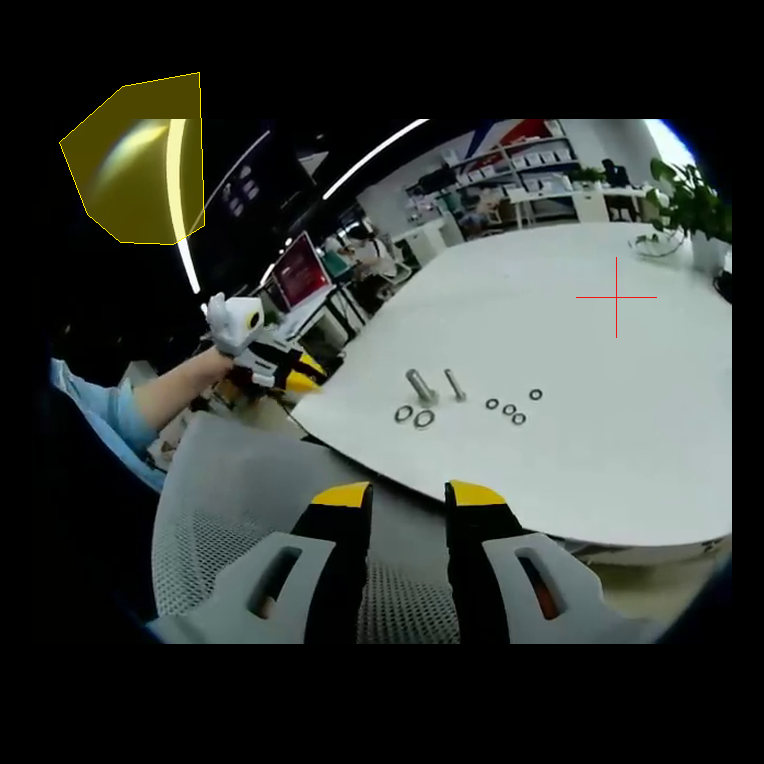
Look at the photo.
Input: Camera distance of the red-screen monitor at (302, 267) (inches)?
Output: roughly 29.6 inches
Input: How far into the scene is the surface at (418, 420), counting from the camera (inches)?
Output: roughly 14.4 inches
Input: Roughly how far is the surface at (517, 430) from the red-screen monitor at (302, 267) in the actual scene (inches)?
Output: roughly 34.1 inches
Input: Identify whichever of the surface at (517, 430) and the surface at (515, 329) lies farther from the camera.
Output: the surface at (515, 329)
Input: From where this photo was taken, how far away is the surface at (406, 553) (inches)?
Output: roughly 8.6 inches
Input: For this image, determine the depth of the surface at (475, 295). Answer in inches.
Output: roughly 22.4 inches
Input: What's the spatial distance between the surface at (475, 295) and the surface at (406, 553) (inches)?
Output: roughly 23.3 inches
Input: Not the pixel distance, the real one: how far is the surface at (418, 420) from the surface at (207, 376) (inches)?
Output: roughly 13.9 inches
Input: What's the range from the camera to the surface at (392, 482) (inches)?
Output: roughly 12.3 inches
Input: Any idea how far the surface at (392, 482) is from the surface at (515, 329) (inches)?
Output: roughly 13.7 inches
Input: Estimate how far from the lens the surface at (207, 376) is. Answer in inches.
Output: roughly 10.8 inches
